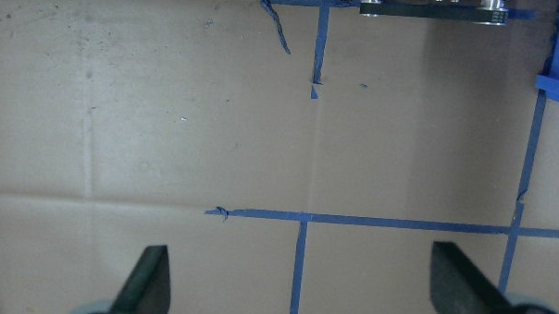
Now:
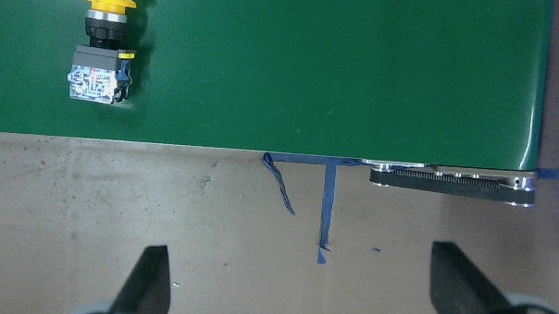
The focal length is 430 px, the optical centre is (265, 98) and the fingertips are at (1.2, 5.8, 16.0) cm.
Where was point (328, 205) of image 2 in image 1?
[321, 44]
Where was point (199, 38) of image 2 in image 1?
out of view
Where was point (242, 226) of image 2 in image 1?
[243, 65]
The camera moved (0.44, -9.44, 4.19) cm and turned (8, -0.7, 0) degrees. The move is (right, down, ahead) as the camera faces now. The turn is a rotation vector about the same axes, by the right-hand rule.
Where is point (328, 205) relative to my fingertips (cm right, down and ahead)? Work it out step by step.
Match in image 1: (321, 44)
Lens distortion: small
With the camera's turn undone = (321, 44) rotated by (-8, 0.7, 0) degrees = (326, 104)
Disparity in y = 104 − 205 = -101 px
Pixels from centre = 104 − 98 = 6 px
Depth = (focal length × move down − pixels from centre × move ahead) ÷ disparity = (430 × (-9.44) − 6 × 4.19) ÷ (-101) = (-4059.2 − 25.14) ÷ (-101) = -4084.34 ÷ (-101) = 40.4 cm
Right of the camera = (x − centre x) × depth ÷ focal length = (328 − 265) × 40.4 ÷ 430 = 5.9 cm
Down from the camera = (y − centre y) × depth ÷ focal length = (205 − 98) × 40.4 ÷ 430 = 10.1 cm
From the fingertips = (right, down, depth) − fingertips = (5.9, 10.1, 40.4) − (1.2, 5.8, 16.0) = (4.7, 4.3, 24.4) cm
Between the fingers? no
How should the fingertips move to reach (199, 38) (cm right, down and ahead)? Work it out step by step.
Match in image 1: out of view, so can't triangulate
Estimated depth ≈ 33.5 cm
Right of the camera = (x − centre x) × depth ÷ focal length = (199 − 265) × 33.5 ÷ 430 = -5.1 cm
Down from the camera = (y − centre y) × depth ÷ focal length = (38 − 98) × 33.5 ÷ 430 = -4.7 cm
From the fingertips = (right, down, depth) − fingertips = (-5.1, -4.7, 33.5) − (1.2, 5.8, 16.0) = (-6.3, -10.5, 17.5) cm
Between the fingers? no
